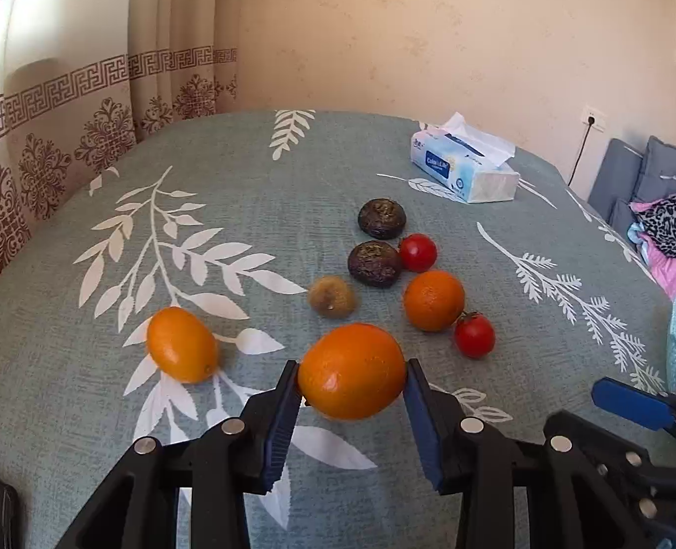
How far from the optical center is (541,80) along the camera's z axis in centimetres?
85.3

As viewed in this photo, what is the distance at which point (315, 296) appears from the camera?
0.601 feet

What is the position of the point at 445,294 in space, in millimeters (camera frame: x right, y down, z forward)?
(63, 12, 173)

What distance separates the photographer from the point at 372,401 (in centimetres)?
10.1

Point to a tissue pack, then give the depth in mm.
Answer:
(464, 171), 308 mm

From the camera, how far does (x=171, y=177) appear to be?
31.8cm

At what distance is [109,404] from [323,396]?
13.4 centimetres

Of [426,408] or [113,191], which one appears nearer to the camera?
[426,408]

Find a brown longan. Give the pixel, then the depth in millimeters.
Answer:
(331, 296), 181 millimeters

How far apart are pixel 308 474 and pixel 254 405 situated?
0.195 ft

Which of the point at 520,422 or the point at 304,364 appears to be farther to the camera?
the point at 520,422

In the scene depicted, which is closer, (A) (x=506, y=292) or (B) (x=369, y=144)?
(A) (x=506, y=292)

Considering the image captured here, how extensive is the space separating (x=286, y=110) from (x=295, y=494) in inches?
20.25

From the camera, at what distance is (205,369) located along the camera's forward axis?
14.0cm

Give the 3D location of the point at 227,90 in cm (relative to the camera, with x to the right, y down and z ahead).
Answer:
(-37.9, -62.7, 85.5)

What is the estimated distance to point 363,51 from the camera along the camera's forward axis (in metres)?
0.849

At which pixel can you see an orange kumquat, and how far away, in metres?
(351,369), 0.100 metres

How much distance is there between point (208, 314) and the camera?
0.185 meters

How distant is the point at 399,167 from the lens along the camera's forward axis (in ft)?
1.240

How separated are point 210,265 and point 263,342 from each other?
0.271ft
